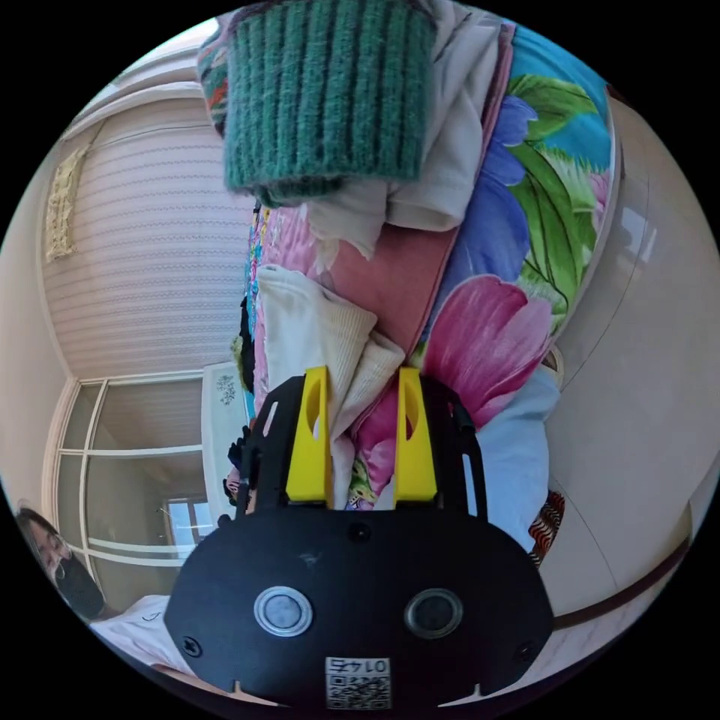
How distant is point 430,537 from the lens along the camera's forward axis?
42mm

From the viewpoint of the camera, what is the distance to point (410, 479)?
0.06 metres

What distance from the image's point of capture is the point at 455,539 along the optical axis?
4.0cm

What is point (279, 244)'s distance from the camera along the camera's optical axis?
435 mm

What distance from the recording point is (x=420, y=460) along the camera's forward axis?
2.69 inches

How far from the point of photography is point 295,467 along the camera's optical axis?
66mm

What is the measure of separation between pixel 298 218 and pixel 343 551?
42.9 centimetres

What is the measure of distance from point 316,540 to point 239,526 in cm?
2.2

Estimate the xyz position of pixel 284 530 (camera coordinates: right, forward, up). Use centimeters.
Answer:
(-2.0, 4.3, -4.3)

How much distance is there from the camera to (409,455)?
0.230ft

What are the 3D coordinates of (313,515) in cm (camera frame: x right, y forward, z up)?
(-1.2, 4.7, -4.0)

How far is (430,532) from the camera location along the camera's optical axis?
4.3 cm

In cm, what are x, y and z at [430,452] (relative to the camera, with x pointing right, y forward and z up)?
(2.6, 7.1, -3.1)

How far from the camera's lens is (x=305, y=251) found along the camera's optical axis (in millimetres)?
282

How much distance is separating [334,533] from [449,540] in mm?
30
